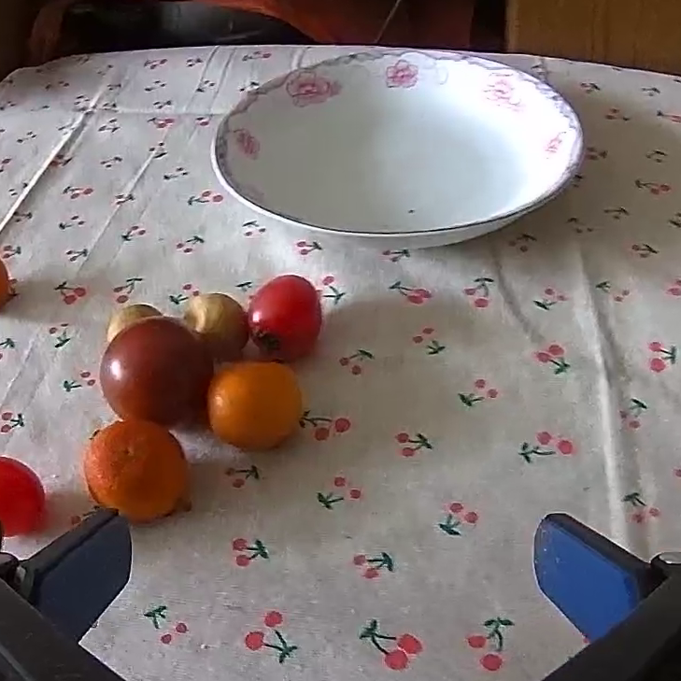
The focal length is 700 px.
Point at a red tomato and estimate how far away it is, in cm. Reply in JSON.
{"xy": [286, 319], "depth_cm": 26.1}
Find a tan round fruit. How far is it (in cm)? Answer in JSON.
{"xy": [213, 315], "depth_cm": 26.5}
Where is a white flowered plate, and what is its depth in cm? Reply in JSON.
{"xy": [394, 147], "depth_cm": 36.4}
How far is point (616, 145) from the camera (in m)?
0.359
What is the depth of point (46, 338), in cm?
28.8
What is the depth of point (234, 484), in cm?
23.6
